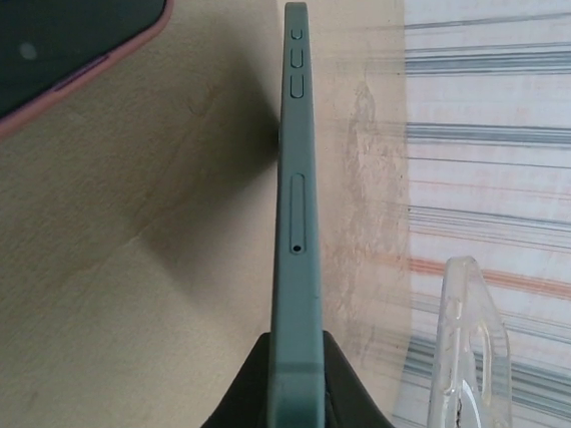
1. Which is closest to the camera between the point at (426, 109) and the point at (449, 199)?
point at (426, 109)
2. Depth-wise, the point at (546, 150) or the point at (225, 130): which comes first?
point at (225, 130)
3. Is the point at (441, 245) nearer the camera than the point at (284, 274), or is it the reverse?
point at (284, 274)
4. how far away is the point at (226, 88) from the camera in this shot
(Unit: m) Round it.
0.14
